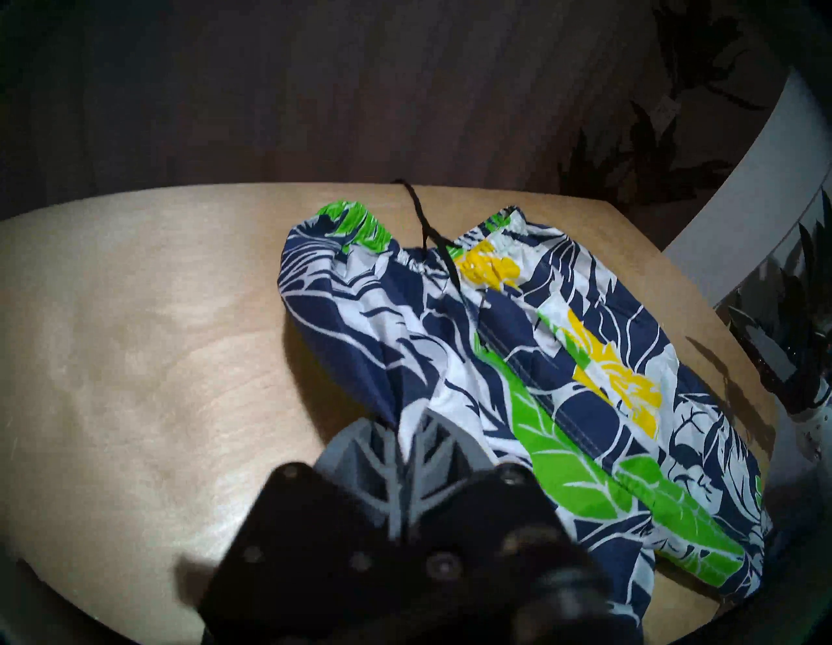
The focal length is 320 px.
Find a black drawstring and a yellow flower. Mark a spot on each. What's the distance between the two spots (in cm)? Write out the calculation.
Black drawstring: pixel (429, 231), depth ≈ 36.4 cm
Yellow flower: pixel (483, 267), depth ≈ 32.3 cm
Difference in the image plane ≈ 7.2 cm
Depth difference = 36.4 - 32.3 = 4.1 cm
Distance = √(difference in the image plane² + depth difference²) = √(7.2² + 4.1²) = 8.3 cm
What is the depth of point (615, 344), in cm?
33.6
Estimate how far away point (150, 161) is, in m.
0.655
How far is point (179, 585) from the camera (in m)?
0.117
